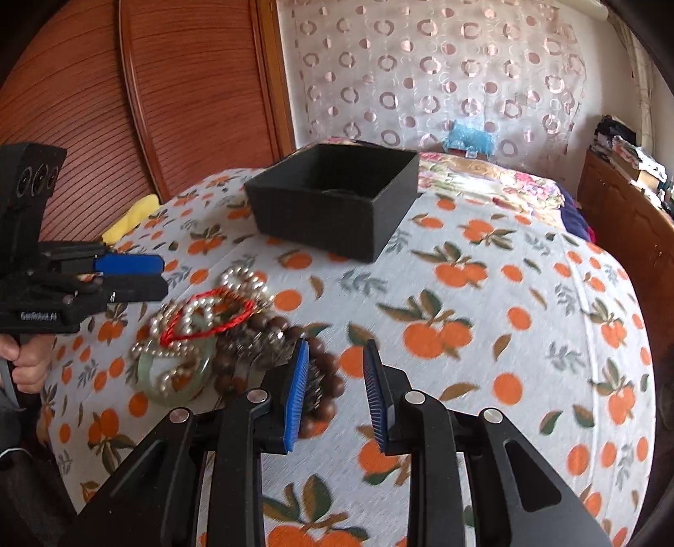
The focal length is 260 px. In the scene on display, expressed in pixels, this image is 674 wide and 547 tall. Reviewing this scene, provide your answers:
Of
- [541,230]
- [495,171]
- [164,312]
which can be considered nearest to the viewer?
[164,312]

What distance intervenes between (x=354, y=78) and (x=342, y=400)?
2211 mm

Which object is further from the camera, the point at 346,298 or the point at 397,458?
the point at 346,298

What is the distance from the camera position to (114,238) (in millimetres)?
478

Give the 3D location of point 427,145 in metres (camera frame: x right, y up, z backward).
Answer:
(0.718, 1.083, -1.739)

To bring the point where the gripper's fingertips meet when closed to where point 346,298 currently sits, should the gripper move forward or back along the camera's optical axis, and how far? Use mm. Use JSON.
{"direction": "forward", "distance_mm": 54}

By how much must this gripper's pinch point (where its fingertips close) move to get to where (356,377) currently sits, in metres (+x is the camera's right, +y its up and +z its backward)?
(0.011, -0.016, -0.011)

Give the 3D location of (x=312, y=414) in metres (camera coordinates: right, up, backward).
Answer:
(-0.011, -0.064, -0.116)

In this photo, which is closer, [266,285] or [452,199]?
[266,285]

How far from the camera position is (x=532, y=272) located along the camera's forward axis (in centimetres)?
18.0

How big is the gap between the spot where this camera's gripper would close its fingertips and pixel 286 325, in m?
0.043

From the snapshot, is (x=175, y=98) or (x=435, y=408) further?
(x=175, y=98)

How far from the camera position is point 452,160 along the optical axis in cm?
110.5

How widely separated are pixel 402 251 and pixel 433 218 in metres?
0.067

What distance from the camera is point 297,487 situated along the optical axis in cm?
9.8

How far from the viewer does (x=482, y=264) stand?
19.2 centimetres

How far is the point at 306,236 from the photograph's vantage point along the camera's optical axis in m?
0.220

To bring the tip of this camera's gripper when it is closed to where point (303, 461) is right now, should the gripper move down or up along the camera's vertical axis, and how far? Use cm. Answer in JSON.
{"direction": "down", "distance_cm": 5.3}

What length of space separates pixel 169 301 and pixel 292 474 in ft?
0.586

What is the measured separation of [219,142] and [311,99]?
4.452 feet

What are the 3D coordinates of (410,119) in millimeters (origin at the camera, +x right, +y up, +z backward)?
(578, 1261, -1645)

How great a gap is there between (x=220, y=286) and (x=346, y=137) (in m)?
2.180

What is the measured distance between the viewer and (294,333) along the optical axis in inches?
5.89

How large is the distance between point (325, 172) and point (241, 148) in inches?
39.73

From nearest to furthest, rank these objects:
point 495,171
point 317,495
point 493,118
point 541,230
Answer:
point 317,495, point 541,230, point 495,171, point 493,118

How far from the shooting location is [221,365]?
136mm

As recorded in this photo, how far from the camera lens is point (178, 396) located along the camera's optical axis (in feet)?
0.426
